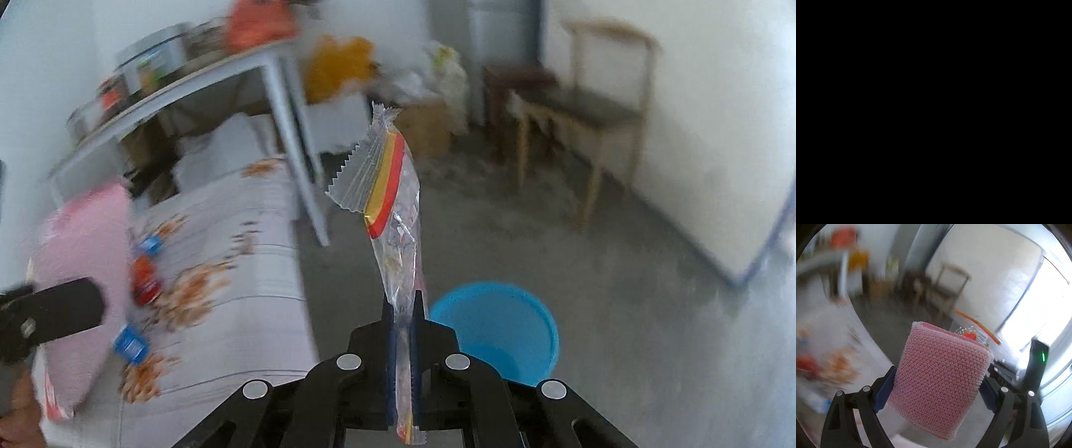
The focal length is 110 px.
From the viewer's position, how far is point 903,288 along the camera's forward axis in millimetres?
1485

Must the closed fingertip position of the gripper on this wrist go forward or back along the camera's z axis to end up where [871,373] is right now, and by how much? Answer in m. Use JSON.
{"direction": "forward", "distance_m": 0.087}

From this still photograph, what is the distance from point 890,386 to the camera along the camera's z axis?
3.41 inches

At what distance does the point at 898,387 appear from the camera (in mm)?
90

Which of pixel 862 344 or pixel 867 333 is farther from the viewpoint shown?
pixel 867 333

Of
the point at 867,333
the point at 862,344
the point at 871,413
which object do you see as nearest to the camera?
the point at 871,413

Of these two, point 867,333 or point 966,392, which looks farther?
point 867,333

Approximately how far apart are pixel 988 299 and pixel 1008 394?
4.470ft

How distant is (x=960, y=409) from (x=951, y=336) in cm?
6.5

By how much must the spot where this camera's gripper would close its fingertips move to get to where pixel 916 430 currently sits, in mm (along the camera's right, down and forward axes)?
(-37, 162, 36)

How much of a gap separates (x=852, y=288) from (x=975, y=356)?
1663 mm

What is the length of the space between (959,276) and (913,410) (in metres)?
1.506

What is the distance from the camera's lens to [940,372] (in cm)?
8.3

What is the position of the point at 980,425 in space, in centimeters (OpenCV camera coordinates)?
(39.0, 72.3, 60.9)

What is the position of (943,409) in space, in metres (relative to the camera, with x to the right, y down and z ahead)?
(0.008, 0.060, 0.078)

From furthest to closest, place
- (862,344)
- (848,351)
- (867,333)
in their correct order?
(867,333) > (862,344) > (848,351)

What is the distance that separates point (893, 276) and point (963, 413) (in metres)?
1.814

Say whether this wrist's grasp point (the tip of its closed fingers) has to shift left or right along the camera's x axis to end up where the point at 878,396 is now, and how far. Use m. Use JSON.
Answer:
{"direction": "left", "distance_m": 0.042}

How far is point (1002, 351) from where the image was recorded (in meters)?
1.550

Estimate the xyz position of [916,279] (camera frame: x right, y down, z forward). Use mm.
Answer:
(-218, -767, 1176)

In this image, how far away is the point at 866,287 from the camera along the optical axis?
1147mm

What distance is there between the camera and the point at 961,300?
4.422ft

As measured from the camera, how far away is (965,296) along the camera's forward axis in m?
1.302

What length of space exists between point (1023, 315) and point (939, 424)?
2.456 metres

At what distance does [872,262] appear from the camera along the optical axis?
51.32 inches

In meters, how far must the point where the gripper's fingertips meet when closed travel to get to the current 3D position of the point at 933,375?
0.047
